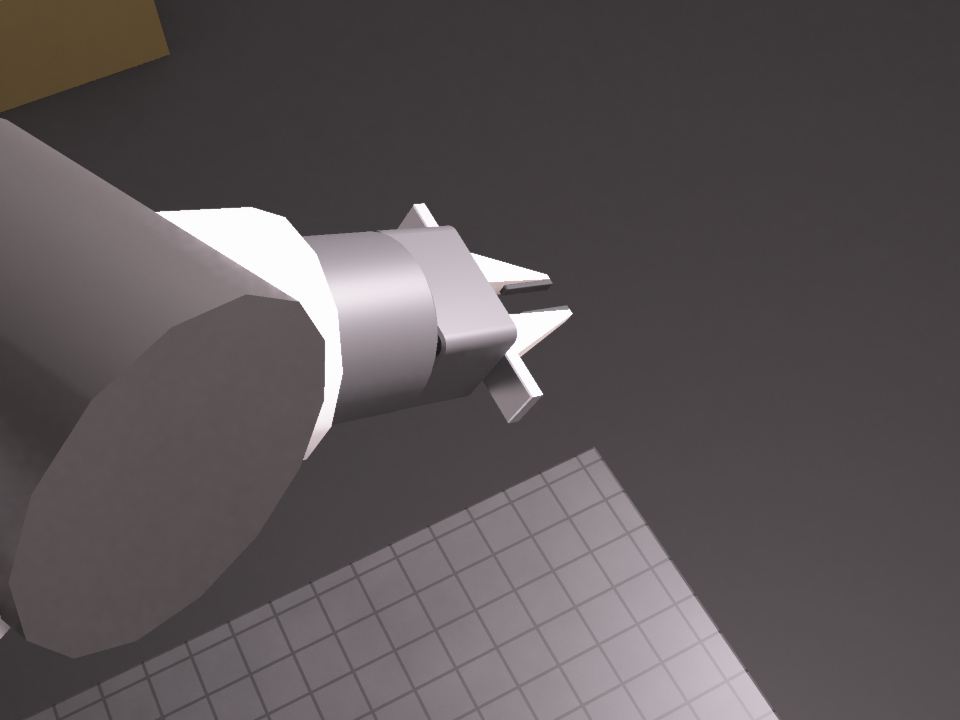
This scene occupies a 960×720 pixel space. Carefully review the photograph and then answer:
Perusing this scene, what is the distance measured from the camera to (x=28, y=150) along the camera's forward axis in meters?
0.30

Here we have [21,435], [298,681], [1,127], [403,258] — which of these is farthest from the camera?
[298,681]

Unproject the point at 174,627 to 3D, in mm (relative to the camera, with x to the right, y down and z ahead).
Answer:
(-371, 325, 1429)

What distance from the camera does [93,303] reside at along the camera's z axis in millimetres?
257

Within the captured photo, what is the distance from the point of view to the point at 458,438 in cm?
157.6

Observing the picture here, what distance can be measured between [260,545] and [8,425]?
4.184ft

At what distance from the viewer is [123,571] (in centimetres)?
28.6

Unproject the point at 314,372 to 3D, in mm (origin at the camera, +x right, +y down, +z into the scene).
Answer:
(-44, 3, 316)

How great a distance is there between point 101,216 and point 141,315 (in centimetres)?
4.1

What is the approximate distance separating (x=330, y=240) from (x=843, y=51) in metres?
1.84

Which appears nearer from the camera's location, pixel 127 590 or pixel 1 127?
pixel 127 590

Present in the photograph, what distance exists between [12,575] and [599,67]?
1.85m

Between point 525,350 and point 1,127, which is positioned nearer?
point 1,127

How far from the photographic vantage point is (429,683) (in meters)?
0.65

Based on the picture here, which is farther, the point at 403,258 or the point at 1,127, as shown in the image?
the point at 403,258

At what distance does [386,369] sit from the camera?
13.99 inches

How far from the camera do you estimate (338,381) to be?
33.1cm

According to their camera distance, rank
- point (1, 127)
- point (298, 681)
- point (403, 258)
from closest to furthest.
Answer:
point (1, 127) → point (403, 258) → point (298, 681)

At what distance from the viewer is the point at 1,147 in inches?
11.74

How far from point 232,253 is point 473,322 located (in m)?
0.09

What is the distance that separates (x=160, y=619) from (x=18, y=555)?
0.07 metres

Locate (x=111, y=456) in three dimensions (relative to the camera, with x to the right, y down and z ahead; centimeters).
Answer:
(-8.1, 2.1, 25.8)

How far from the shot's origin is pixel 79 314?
256mm
